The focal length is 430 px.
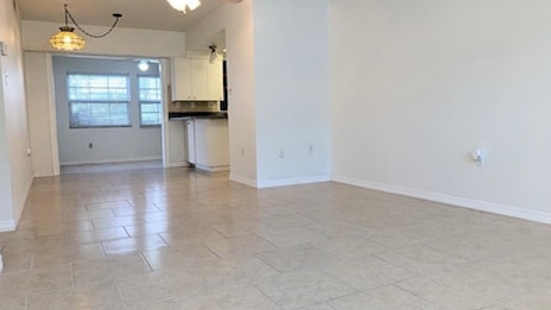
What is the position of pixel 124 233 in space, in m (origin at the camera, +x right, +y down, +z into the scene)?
(-1.13, 0.59, 3.23)

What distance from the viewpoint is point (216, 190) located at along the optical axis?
5156 millimetres

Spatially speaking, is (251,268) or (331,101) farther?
(331,101)

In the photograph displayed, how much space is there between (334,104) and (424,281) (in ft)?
11.7

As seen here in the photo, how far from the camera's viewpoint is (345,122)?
5.34 meters

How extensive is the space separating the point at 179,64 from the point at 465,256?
6270 mm

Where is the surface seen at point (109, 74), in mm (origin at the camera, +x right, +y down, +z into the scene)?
(-3556, -1720, 9205)

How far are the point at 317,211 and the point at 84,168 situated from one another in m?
5.95

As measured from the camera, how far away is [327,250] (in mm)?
2713

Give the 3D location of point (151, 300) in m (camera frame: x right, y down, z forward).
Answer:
(-0.57, 0.67, 2.00)

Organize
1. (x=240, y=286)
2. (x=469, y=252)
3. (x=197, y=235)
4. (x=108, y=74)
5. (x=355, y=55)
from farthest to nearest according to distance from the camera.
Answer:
(x=108, y=74) → (x=355, y=55) → (x=197, y=235) → (x=469, y=252) → (x=240, y=286)

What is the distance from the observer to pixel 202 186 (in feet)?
18.2

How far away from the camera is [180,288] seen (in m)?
2.14

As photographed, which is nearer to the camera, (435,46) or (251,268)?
(251,268)

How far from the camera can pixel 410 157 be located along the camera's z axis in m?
4.40

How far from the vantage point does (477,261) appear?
244 centimetres

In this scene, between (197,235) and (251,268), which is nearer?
(251,268)

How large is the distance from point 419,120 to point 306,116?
1.59 meters

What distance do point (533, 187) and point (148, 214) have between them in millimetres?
3224

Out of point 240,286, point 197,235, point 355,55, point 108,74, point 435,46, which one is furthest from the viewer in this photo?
point 108,74

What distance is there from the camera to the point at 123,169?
7749 millimetres

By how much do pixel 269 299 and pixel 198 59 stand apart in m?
6.47

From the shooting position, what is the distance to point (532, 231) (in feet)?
9.96
